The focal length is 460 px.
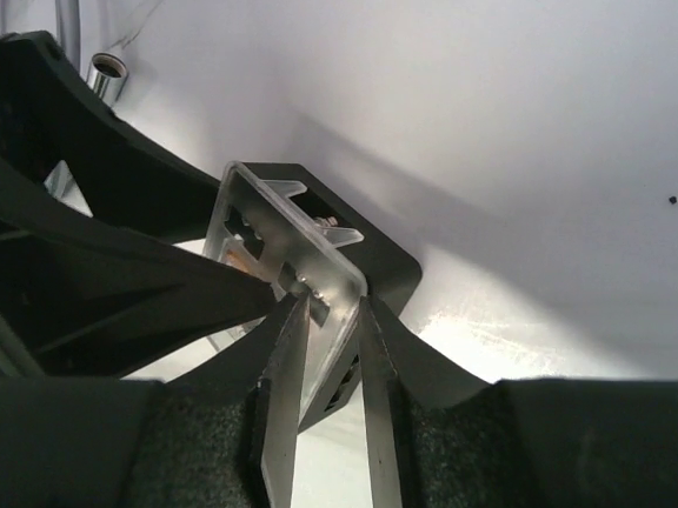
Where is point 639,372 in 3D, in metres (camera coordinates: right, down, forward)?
(0.099, 0.039, 0.153)

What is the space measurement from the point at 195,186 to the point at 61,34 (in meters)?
0.24

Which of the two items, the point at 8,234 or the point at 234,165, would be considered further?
the point at 234,165

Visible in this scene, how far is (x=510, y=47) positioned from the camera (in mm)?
165

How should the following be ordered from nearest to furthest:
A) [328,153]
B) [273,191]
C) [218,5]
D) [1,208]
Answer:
1. [1,208]
2. [273,191]
3. [328,153]
4. [218,5]

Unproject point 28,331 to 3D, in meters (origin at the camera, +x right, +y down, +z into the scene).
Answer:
(-0.093, 0.023, 0.141)

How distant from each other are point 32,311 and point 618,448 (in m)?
0.16

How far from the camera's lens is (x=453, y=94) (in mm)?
180

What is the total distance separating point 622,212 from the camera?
5.92 inches

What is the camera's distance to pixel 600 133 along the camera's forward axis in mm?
151

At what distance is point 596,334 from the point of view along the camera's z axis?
0.16 m

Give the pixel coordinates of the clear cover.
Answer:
[261, 214]

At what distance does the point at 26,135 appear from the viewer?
0.18 metres

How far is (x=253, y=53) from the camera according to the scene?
0.24 m

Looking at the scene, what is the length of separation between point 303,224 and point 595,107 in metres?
0.11

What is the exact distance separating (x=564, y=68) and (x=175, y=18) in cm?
22.8

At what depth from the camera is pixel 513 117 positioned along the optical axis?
0.548ft

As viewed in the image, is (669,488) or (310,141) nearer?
(669,488)
